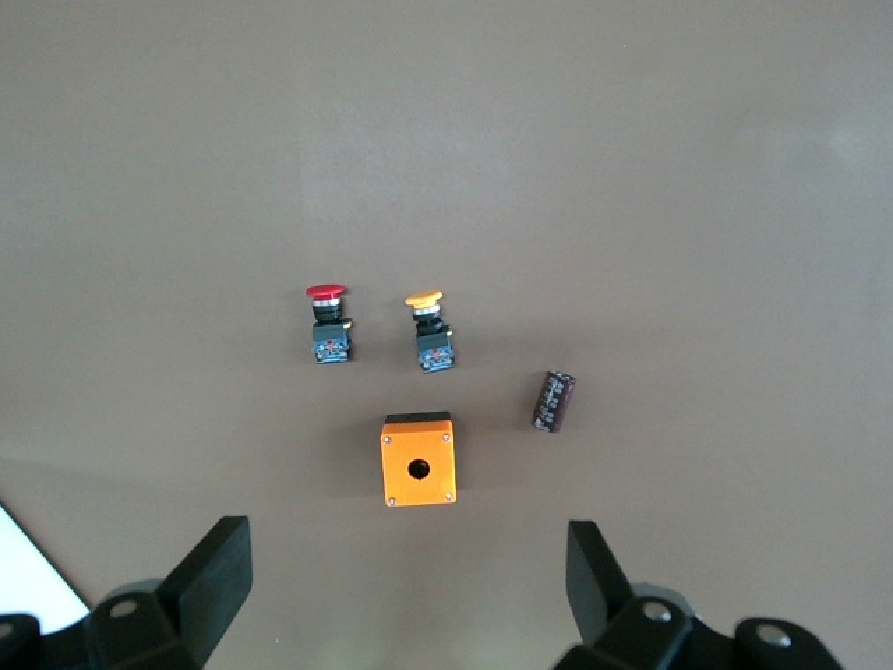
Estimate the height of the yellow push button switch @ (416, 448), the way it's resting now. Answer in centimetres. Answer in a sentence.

It's 6cm tall.

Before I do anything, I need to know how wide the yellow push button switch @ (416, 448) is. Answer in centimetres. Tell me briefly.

Roughly 7cm.

